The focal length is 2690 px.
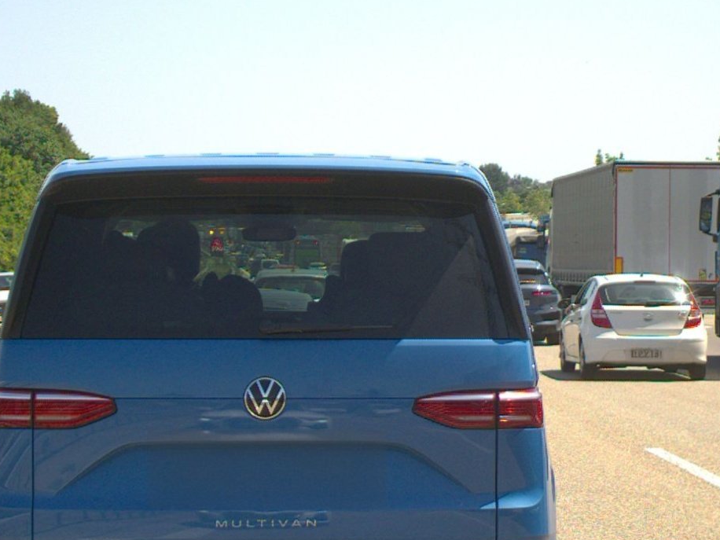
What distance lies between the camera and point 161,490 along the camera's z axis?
27.5 ft

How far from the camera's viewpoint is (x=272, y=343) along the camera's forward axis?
27.6 feet

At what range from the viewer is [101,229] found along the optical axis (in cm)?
847

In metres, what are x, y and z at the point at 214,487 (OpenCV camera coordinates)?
(-0.45, 0.67, 8.38)

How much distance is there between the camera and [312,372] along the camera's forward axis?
329 inches

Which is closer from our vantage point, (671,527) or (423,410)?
(423,410)

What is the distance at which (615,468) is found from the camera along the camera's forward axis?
20.3 m

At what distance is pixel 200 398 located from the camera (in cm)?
833

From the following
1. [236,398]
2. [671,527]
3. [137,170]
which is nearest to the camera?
[236,398]

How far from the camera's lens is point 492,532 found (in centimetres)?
842

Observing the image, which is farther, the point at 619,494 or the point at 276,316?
the point at 619,494

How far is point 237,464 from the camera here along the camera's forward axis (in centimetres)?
848

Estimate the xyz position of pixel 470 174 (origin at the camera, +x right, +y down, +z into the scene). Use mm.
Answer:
(357, -305, 8685)

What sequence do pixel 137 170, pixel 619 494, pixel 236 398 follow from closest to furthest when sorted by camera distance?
pixel 236 398
pixel 137 170
pixel 619 494

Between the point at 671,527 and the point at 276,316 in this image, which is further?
the point at 671,527

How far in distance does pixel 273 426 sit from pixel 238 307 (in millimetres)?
430

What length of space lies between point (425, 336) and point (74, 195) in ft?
3.94

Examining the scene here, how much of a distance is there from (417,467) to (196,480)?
2.40 feet

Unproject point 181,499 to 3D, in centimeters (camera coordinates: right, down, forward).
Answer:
(-56, 71, 840)

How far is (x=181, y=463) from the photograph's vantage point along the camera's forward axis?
8412mm

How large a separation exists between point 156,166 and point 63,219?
19.8 inches

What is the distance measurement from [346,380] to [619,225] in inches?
2252

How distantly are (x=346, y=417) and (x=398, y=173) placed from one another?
0.79m
